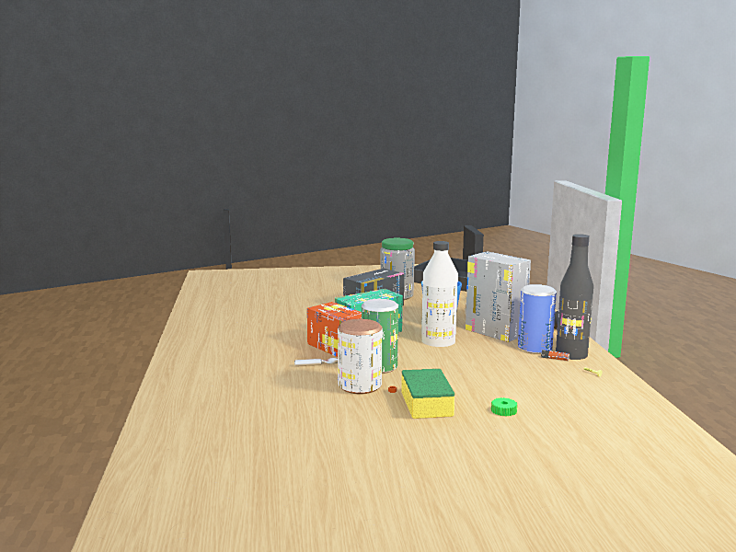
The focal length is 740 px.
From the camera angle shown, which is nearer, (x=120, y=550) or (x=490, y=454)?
(x=120, y=550)

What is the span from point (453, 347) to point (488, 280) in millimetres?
155

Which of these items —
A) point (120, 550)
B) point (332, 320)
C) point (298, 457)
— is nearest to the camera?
point (120, 550)

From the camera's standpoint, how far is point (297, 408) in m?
1.177

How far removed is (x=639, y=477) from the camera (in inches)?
38.57

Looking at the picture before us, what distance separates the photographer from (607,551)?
825 mm

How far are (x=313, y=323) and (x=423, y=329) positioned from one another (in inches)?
8.61

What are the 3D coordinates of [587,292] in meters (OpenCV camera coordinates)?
(0.402, 0.029, 1.354)

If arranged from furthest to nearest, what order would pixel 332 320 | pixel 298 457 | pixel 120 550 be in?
1. pixel 332 320
2. pixel 298 457
3. pixel 120 550

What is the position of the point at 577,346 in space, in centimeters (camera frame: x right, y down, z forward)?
(39.0, 13.1, 137.9)

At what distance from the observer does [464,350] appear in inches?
56.26

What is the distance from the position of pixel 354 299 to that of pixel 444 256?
0.204 m

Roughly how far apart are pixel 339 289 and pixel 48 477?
1157 mm

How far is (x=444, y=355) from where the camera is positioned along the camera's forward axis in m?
1.405

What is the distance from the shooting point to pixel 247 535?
0.852m

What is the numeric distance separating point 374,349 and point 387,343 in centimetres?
8.7

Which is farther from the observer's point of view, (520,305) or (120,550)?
(520,305)

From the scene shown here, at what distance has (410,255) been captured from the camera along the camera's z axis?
1.728 meters

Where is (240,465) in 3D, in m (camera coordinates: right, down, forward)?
(-0.173, 0.258, 1.004)

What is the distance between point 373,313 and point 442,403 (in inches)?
8.79

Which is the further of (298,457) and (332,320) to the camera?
(332,320)

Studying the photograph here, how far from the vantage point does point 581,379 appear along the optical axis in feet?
4.251

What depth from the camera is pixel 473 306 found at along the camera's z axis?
152.2cm
